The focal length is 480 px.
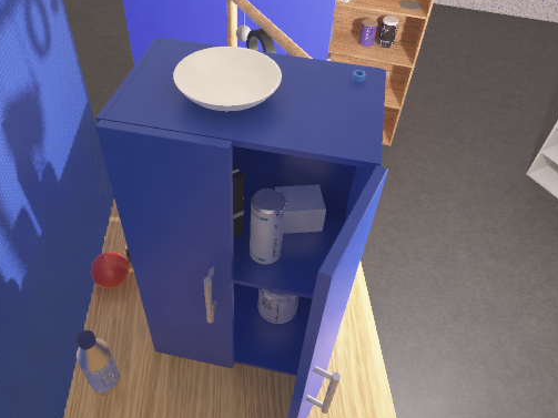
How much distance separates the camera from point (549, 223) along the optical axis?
2272mm

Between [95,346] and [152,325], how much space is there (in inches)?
4.49

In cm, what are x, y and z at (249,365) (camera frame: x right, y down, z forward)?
(-6.2, 32.2, 101.1)

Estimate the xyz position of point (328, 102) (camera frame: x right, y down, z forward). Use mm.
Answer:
(65, -140, 634)

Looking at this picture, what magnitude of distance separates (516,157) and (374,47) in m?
0.963

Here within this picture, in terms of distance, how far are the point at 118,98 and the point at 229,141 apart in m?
0.168

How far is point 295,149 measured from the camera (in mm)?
567

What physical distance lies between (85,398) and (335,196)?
622 millimetres

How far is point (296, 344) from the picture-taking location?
1.042 m

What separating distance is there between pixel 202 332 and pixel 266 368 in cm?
18.0

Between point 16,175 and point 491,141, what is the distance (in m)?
2.355

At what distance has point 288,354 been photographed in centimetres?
102.6

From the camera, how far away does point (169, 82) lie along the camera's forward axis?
25.37 inches

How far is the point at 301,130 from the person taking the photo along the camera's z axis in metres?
0.592

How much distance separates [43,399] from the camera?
1324 millimetres

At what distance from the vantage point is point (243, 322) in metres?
1.068

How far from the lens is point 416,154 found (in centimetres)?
254.3

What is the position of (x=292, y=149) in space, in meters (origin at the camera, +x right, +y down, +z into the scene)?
(0.015, -0.070, 0.567)
